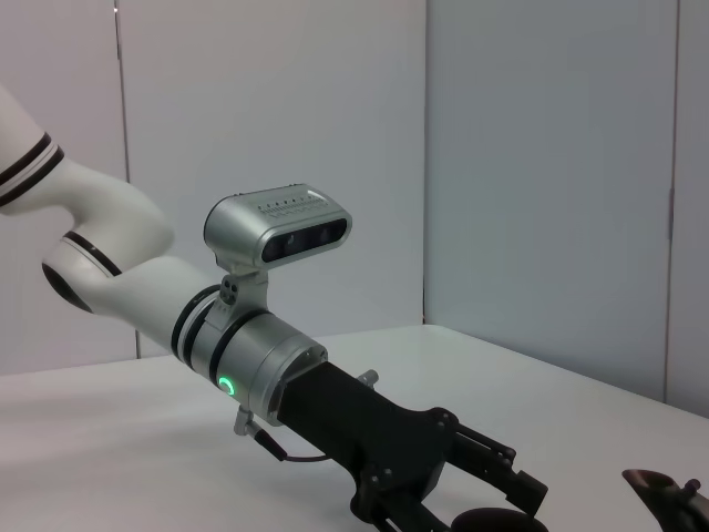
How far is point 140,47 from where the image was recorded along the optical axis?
2.498ft

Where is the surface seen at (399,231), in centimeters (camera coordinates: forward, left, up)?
(94.6, -5.3, 5.2)

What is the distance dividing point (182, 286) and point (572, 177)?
46.1 centimetres

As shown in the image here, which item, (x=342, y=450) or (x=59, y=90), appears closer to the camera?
(x=342, y=450)

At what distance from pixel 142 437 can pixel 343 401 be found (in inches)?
9.93

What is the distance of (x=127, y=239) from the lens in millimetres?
462

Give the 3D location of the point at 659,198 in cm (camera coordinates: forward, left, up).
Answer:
(64.0, -28.2, 6.5)

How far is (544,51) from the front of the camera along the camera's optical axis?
746 millimetres

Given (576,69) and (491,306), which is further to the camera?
(491,306)

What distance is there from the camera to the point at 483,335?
0.883m

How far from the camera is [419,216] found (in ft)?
3.141

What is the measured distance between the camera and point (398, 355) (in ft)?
2.677

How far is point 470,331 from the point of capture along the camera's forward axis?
908 millimetres

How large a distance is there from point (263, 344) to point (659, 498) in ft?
0.765

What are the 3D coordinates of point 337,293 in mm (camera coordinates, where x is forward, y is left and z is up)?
(916, 34, -35)

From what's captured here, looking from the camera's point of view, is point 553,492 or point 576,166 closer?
point 553,492

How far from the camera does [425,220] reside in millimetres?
964

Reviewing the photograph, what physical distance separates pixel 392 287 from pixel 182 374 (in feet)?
1.100

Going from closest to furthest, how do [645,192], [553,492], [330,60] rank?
[553,492] → [645,192] → [330,60]

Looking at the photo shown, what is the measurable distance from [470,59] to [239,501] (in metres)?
0.620

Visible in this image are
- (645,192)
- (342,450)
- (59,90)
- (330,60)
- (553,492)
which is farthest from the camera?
(330,60)

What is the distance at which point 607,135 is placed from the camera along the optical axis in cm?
68.5

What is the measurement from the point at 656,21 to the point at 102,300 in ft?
1.762
